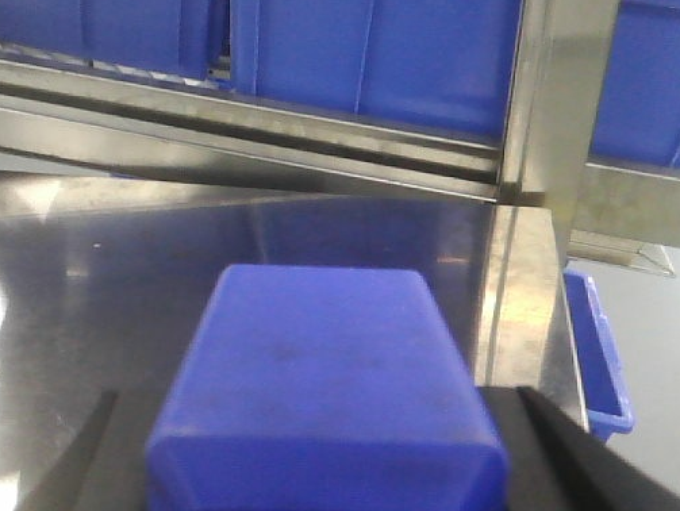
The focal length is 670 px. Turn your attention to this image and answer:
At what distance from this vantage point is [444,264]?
1.618 ft

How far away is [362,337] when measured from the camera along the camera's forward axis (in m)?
0.10

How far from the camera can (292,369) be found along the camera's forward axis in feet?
0.29

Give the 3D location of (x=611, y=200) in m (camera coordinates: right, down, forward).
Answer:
(0.241, -0.049, 0.609)

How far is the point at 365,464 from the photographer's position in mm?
73

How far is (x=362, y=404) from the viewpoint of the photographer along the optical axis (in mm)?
81

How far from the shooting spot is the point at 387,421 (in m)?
0.08

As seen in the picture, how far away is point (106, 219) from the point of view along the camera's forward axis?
1.779 feet

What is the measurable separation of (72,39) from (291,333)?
0.67m

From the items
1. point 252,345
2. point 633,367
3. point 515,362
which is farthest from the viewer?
point 633,367

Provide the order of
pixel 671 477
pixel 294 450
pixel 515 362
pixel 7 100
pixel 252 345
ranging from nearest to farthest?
1. pixel 294 450
2. pixel 252 345
3. pixel 515 362
4. pixel 7 100
5. pixel 671 477

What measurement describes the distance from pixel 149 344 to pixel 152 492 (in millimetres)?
359

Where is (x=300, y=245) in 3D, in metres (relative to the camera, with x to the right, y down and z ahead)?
(-0.030, -0.008, 0.516)

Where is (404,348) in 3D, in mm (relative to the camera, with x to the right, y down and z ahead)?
(9, 13, 94)

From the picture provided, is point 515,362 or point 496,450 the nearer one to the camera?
point 496,450

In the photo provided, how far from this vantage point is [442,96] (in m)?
0.61

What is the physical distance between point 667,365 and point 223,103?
121.9 centimetres

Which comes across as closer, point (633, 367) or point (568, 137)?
point (568, 137)

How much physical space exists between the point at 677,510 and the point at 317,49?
57.1 centimetres

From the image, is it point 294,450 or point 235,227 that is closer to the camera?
point 294,450

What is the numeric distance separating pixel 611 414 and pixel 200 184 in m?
0.64

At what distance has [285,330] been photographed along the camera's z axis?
0.10 meters
